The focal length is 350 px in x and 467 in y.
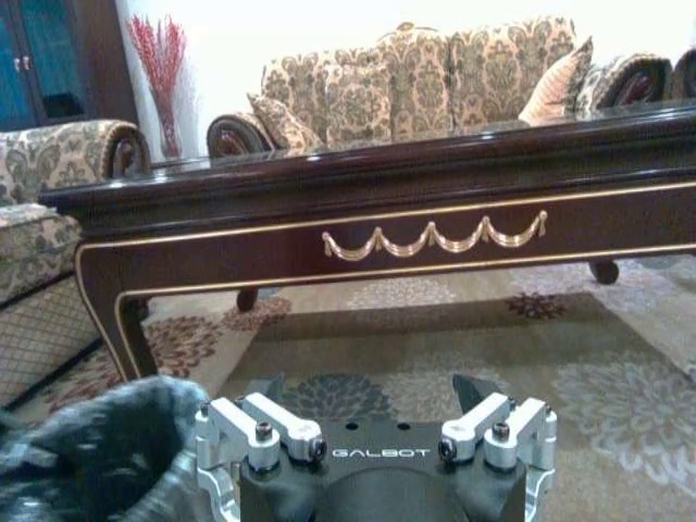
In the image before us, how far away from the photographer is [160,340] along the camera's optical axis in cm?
139.7

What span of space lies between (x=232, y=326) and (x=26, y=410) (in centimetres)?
64.5

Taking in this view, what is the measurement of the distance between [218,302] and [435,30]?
1872 millimetres

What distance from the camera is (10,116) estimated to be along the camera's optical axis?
2501 mm

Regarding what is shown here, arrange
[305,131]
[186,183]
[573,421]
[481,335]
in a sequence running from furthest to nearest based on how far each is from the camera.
[305,131] → [481,335] → [573,421] → [186,183]

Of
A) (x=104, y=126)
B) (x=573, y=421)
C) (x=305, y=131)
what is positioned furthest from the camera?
(x=305, y=131)

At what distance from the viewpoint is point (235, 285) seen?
2.619 ft

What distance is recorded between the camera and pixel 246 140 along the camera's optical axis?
6.159ft

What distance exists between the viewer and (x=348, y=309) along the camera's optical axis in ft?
4.79

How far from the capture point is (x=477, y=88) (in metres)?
2.21

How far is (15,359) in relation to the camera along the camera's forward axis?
1.06 m

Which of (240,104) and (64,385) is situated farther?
(240,104)

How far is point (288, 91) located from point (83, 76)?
150.5 cm

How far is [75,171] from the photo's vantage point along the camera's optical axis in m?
1.39

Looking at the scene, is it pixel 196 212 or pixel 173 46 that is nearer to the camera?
pixel 196 212

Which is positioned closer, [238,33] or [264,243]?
[264,243]

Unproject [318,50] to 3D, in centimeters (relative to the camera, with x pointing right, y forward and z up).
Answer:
(-23.0, 235.4, 108.4)

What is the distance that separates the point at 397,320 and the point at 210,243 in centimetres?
75.9

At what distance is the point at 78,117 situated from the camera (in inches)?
101.19

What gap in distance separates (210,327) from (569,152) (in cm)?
131.9

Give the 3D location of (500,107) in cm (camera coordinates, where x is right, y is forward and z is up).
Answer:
(92.4, 219.3, 74.5)

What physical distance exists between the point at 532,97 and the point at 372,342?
160.7cm

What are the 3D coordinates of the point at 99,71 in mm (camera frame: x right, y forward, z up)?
(-1799, 2487, 1041)
